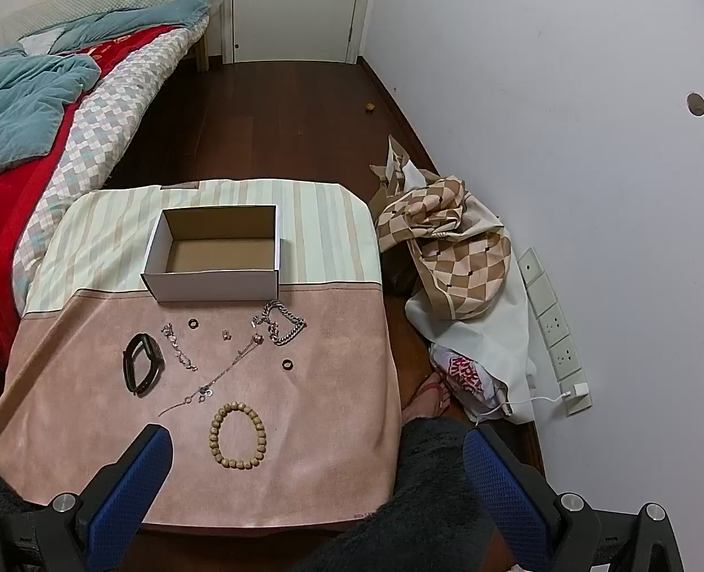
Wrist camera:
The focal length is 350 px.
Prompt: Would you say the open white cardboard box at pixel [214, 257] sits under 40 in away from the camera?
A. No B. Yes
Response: B

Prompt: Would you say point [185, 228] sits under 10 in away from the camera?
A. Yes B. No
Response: B

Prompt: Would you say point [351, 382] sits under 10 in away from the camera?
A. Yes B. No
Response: B

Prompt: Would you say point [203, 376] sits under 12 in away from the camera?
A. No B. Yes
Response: A

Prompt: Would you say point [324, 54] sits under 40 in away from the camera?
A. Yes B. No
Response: B

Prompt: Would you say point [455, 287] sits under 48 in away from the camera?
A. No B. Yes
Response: B

